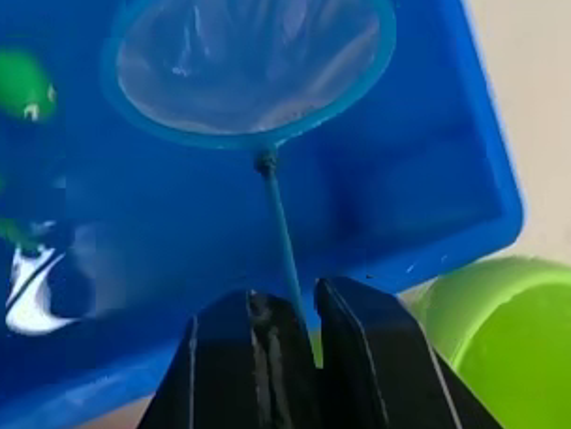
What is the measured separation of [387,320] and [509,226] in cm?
16.8

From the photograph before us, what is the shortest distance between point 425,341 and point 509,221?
0.559ft

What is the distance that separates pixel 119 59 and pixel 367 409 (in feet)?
0.427

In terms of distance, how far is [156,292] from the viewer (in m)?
0.226

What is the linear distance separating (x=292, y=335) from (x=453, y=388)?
0.018 m

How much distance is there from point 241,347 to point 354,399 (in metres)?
0.013

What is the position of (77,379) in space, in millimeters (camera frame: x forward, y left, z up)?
(172, 49, -39)

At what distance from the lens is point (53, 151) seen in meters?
0.216

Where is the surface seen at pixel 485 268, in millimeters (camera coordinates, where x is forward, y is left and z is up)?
(228, -61, -17)

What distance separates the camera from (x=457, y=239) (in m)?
0.229

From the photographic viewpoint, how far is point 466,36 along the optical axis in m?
0.236

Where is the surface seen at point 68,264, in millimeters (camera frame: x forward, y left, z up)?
(213, 64, -15)

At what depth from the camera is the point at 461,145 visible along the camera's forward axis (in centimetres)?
23.9

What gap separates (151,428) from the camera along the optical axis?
6.6 cm

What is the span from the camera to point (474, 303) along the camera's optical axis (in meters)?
0.214

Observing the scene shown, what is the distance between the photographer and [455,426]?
65 millimetres

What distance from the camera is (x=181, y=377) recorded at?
0.070 meters

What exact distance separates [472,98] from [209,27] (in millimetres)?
87
